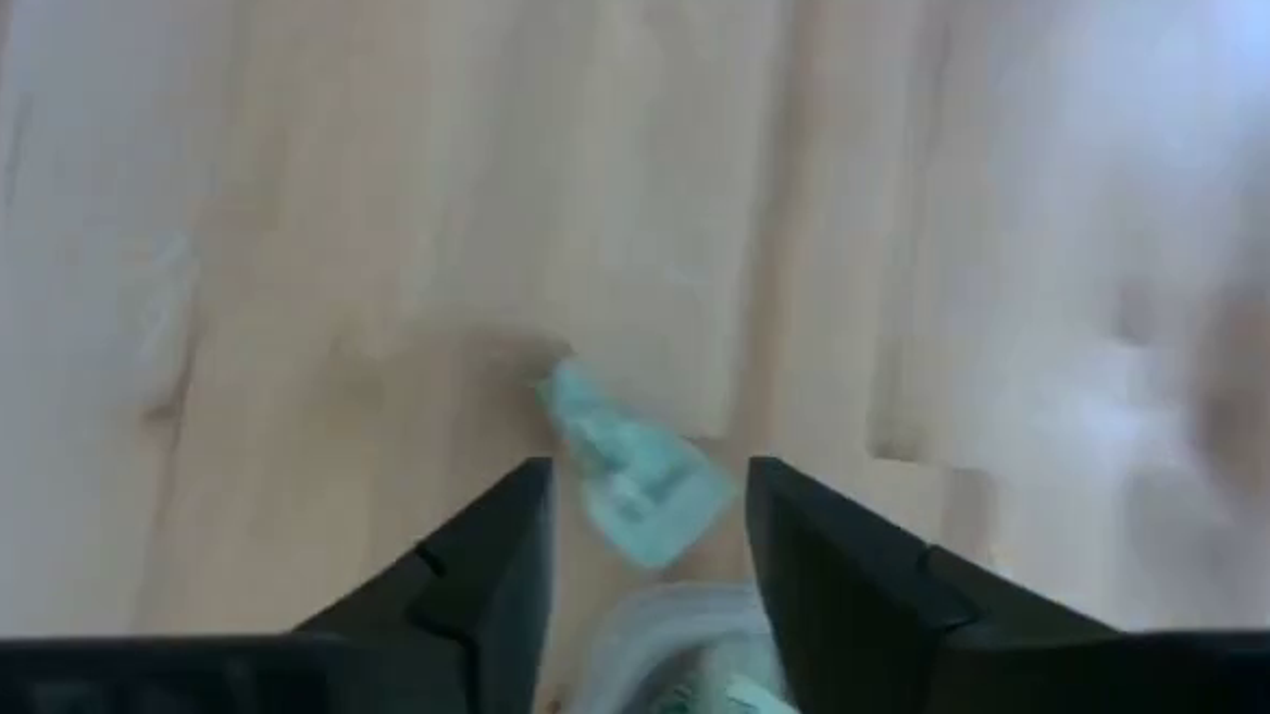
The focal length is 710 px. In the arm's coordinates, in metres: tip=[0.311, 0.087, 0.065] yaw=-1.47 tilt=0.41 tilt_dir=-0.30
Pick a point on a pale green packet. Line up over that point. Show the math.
Pale green packet: pixel (660, 490)
Where the gripper would land: (596, 455)
Gap right in the image ~ 0.016 m
Gap up in the image ~ -0.010 m
Image right, in the arm's axes = (cos(yaw), sin(yaw)) = (cos(-1.47), sin(-1.47)) = (0.101, -0.995)
Image up, in the arm's axes = (-sin(yaw), cos(yaw)) = (0.995, 0.101)
Move = gap right * image right + gap up * image up = 0.016 * (0.101, -0.995) + (-0.010) * (0.995, 0.101) = (-0.008, -0.017) m
New position = tip + move = (0.311, 0.087) + (-0.008, -0.017) = (0.303, 0.070) m
Distance to move = sqrt((-0.008)**2 + (-0.017)**2) = 0.019 m
Lined up already (within 0.02 m)? 0.019 < 0.02, so yes
